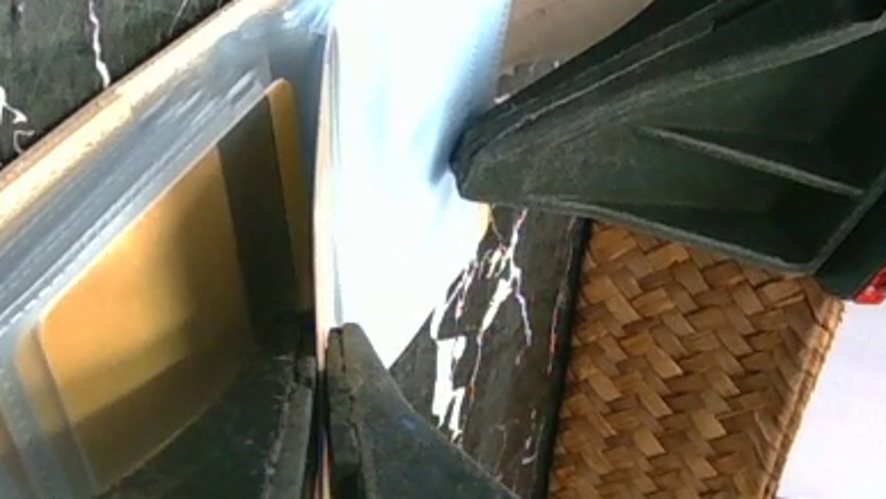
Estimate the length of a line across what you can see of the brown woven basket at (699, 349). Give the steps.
Actual span ≈ 7.8 cm
Edge pixels: (569, 366), (798, 423)
Apparent span = √((798 − 569)² + (423 − 366)²) = 236 px
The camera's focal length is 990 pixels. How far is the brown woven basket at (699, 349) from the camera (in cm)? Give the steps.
Distance from the camera = focal length × actual span / apparent span = 990 × 7.8 / 236 = 32.7 cm
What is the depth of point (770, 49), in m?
0.17
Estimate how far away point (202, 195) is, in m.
0.14
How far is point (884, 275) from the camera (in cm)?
20.2
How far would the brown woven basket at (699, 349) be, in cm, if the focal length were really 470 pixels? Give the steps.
Distance from the camera = focal length × actual span / apparent span = 470 × 7.8 / 236 = 15.5 cm
